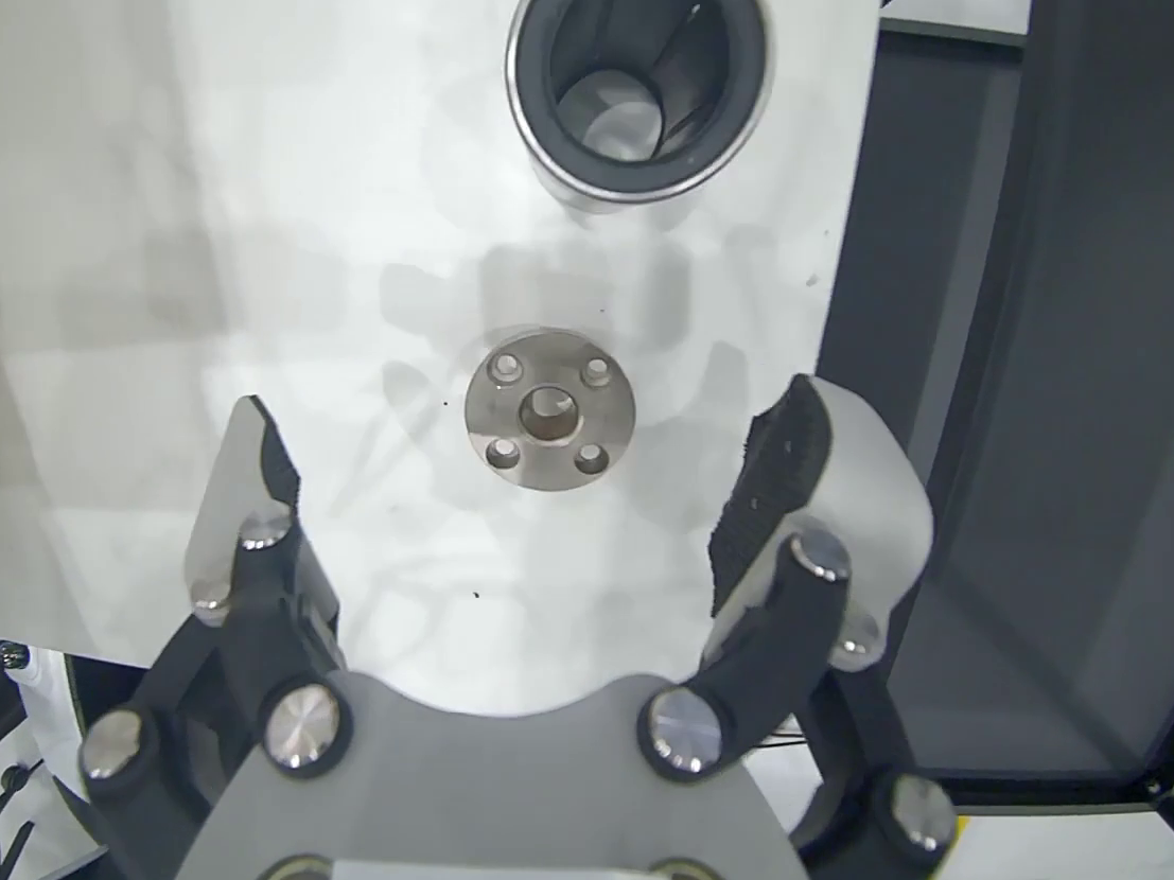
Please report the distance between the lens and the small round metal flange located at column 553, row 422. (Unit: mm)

181 mm.

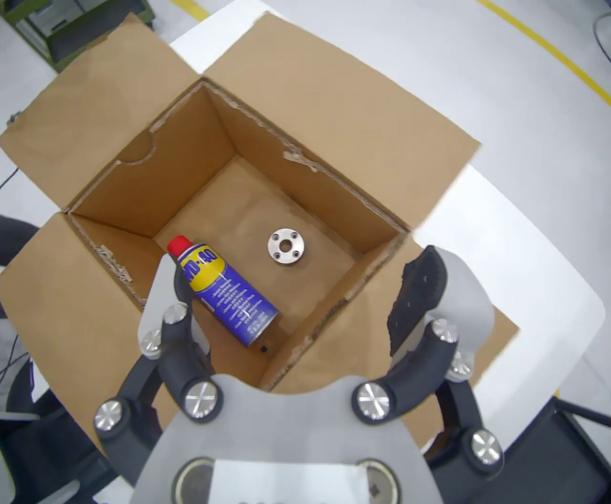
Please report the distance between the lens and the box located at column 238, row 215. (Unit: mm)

397 mm.

